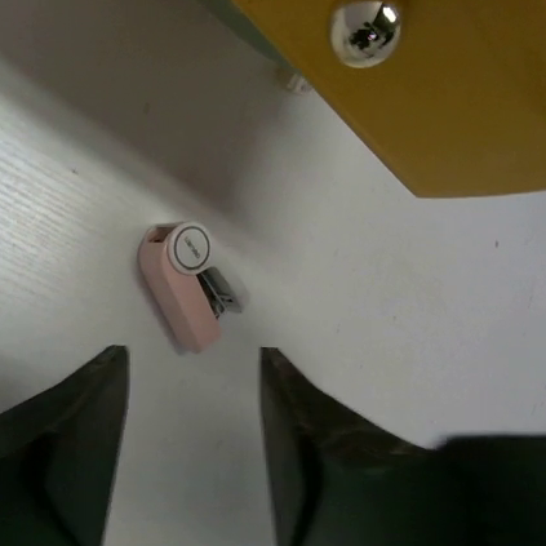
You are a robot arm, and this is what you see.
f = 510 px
Query: gripper pushed 20 cm where it points... still short of the ajar yellow half-round drawer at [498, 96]? (Y/N)
Result: N
Query: Lateral shift needed to align the end effector with the small shiny ball knob, in cm?
Result: 4.7 cm right
Query: how far till the fingertips are even with the small shiny ball knob
Measure in cm.
Result: 6.4 cm
Query: How far apart sideways are the gripper tips and the ajar yellow half-round drawer, and in what direction, in cm?
Result: 9.8 cm right
